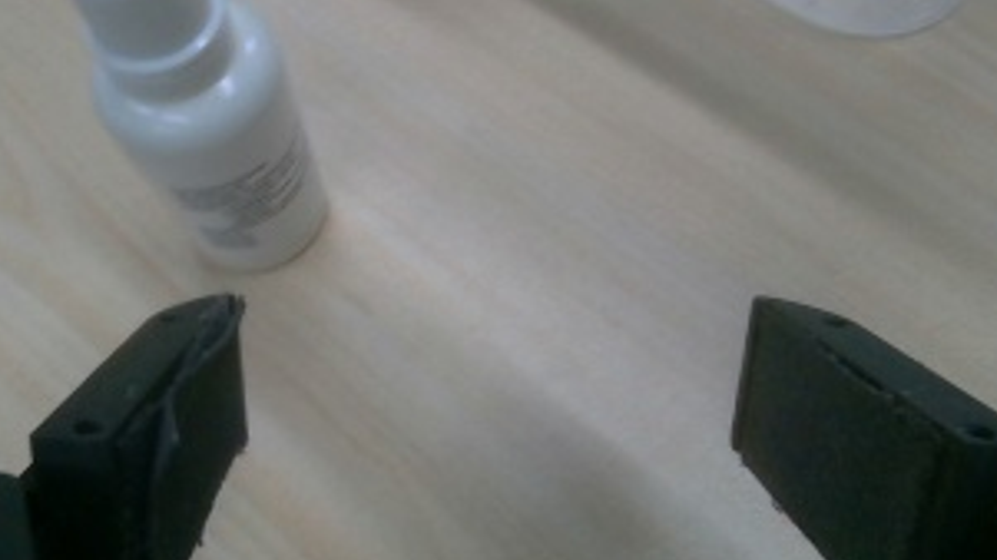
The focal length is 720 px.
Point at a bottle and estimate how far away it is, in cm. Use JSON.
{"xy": [203, 91], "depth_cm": 10.5}
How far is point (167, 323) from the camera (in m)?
0.09
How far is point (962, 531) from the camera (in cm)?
6.5
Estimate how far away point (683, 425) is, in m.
0.14
